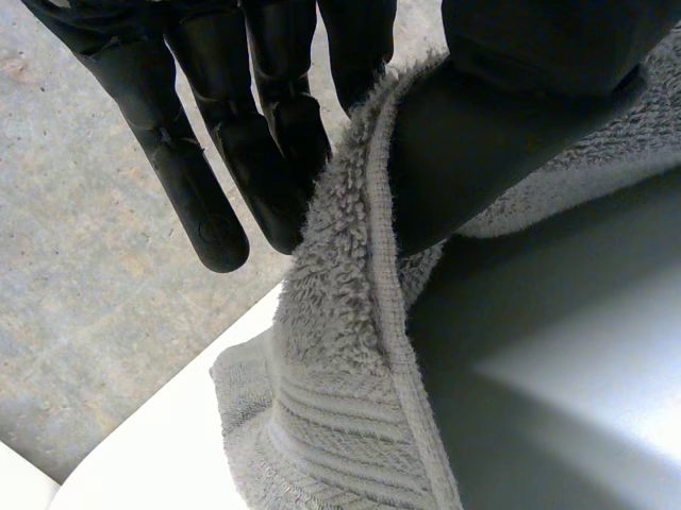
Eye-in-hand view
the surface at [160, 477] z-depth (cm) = 35.7
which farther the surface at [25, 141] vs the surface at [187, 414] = surface at [25, 141]
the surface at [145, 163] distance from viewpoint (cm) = 54.2
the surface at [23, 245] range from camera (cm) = 50.7
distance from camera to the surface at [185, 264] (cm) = 56.9
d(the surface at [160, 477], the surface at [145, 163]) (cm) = 37.8
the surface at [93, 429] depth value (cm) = 54.9
